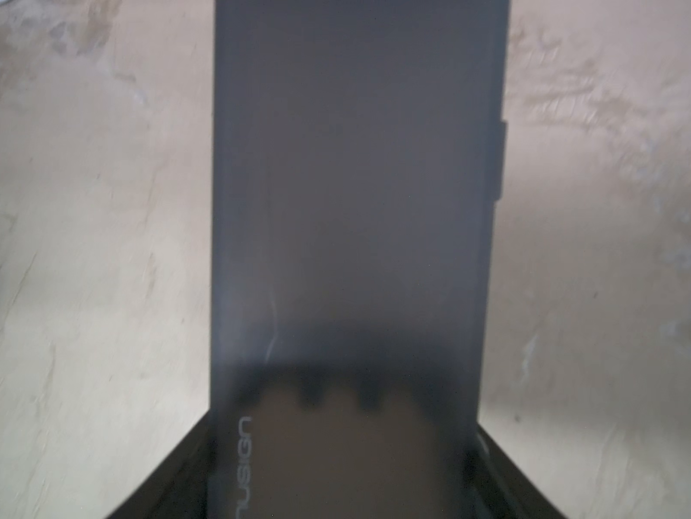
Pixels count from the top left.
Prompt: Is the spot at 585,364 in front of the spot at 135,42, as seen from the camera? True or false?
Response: True

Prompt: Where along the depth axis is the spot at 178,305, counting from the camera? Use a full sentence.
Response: Seen from the camera, the spot at 178,305 lies at a depth of 176 millimetres.

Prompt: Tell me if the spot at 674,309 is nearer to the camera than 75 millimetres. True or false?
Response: False

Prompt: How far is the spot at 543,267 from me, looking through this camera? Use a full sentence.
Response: Relative to the camera, the spot at 543,267 sits at a depth of 166 millimetres.

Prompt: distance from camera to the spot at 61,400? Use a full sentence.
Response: The spot at 61,400 has a depth from the camera of 174 millimetres.

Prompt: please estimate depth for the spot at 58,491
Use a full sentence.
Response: The estimated depth of the spot at 58,491 from the camera is 167 millimetres.

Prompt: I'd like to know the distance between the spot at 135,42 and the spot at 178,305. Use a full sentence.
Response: In the real scene, the spot at 135,42 and the spot at 178,305 are separated by 183 millimetres, point to point.

